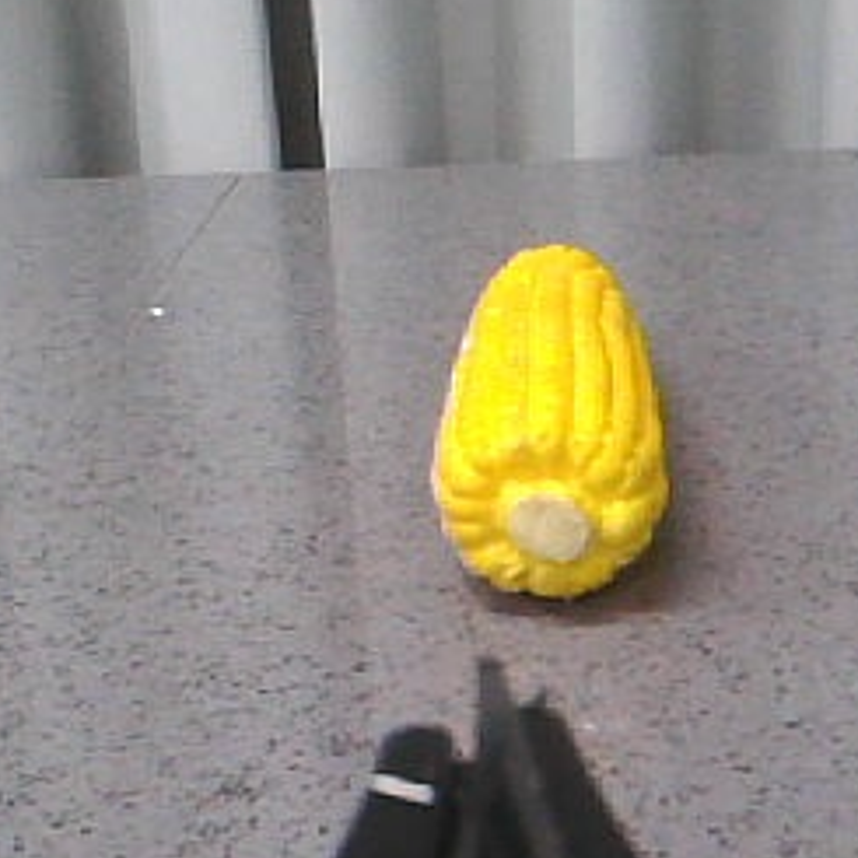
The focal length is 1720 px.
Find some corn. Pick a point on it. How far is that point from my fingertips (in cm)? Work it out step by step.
Where the fingertips would meet: pixel (495, 852), depth ≈ 11.7 cm
Corn: pixel (551, 488), depth ≈ 35.2 cm
Forward = object depth - fingertip depth = 35.2 - 11.7 = 23.5 cm
Right of the fingertips ≈ 1.8 cm
Down from the fingertips ≈ -1.0 cm
Total distance = sqrt(forward^2 + right^2 + down^2) = sqrt(23.5^2 + 1.8^2 + (-1.0)^2) = 23.6 cm
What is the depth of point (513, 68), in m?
0.764
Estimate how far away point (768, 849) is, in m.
0.286
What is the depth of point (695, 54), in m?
0.750
